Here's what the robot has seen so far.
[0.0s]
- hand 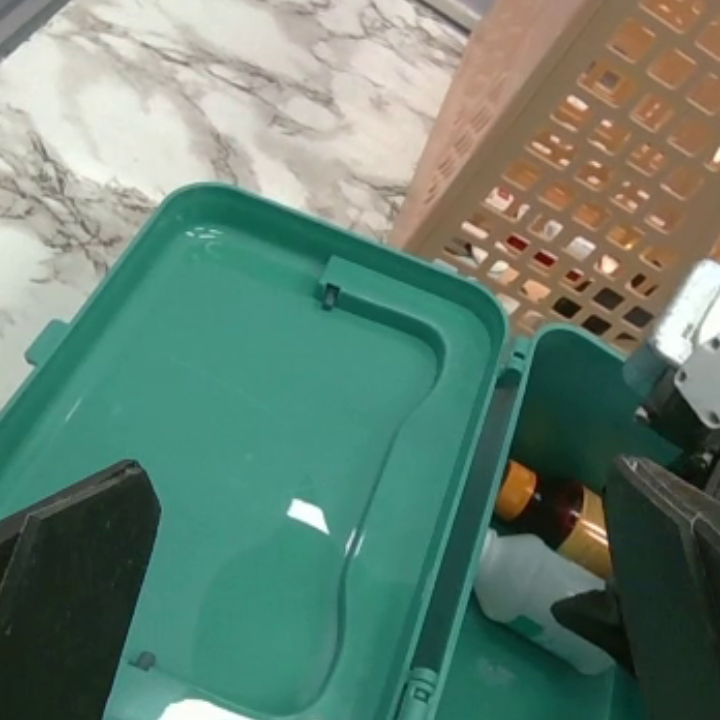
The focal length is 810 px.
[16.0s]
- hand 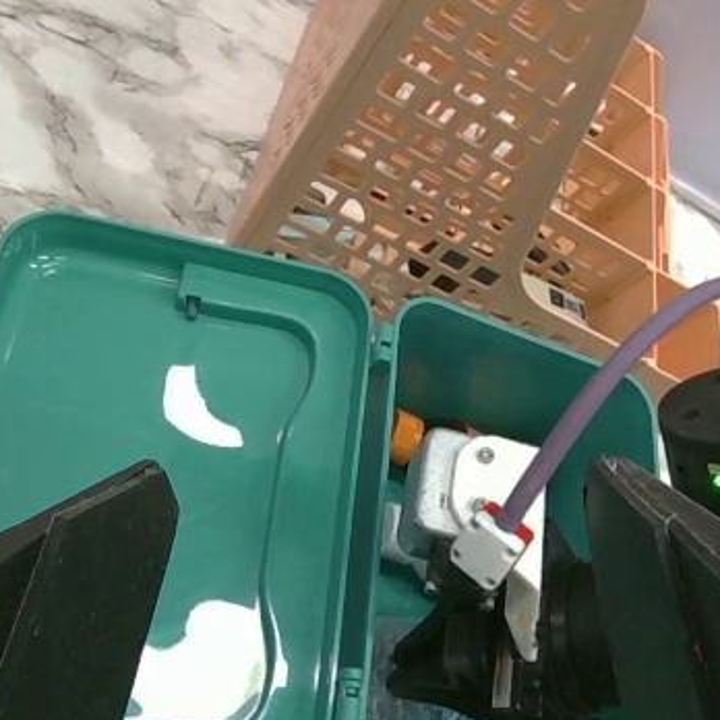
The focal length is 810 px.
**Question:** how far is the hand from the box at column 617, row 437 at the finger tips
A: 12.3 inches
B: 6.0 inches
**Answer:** A

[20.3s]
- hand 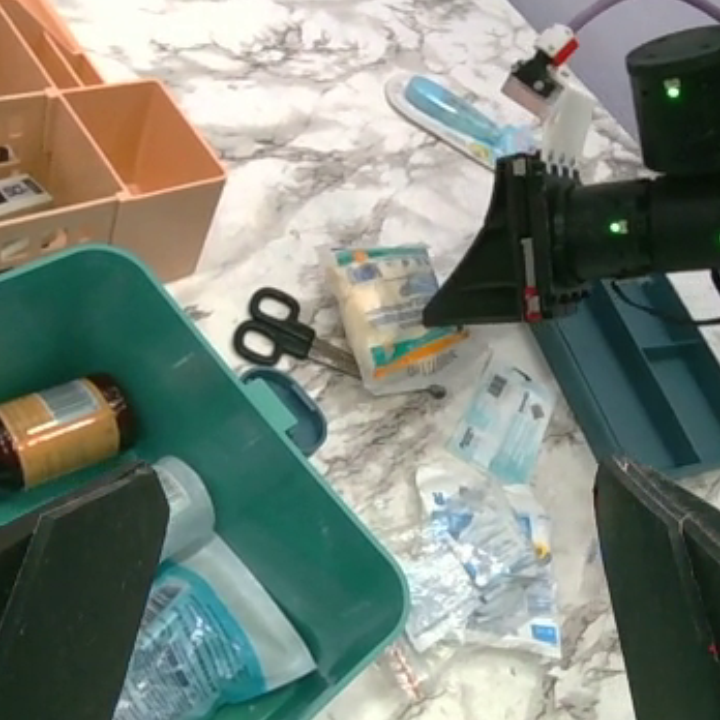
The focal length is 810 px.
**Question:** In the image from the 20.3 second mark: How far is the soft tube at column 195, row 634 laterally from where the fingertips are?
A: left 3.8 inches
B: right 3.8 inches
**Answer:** A

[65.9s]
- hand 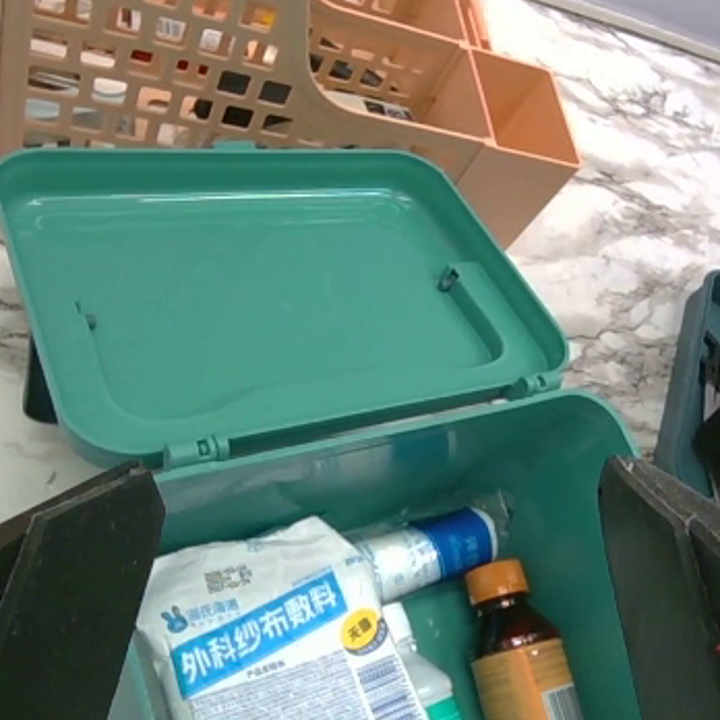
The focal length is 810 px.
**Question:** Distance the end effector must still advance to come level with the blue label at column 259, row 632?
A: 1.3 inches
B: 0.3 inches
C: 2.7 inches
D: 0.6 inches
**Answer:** A

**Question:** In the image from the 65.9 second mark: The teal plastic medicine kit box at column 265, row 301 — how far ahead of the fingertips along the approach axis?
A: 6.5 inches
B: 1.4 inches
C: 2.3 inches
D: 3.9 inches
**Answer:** A

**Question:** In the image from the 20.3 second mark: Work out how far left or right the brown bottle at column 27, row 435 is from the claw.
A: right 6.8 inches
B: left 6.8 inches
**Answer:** B

